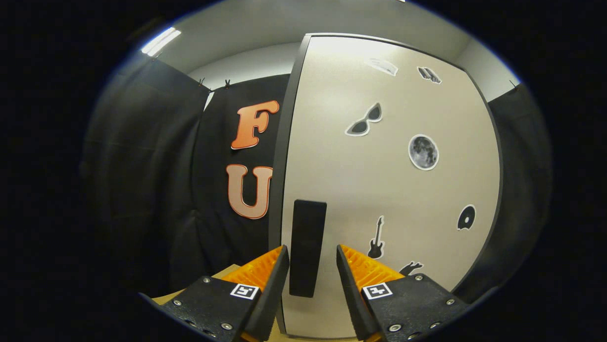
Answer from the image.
(1) Which is the closer of the two, the spot at pixel 216,207 or the spot at pixel 251,72?
Solution: the spot at pixel 216,207
(2) From this vantage point, how far off is the spot at pixel 267,143?
Solution: 0.730 m
(3) Camera distance of the spot at pixel 231,102?
Solution: 0.825 m
(4) Need depth of the spot at pixel 274,97 from the camera.
Solution: 0.771 m
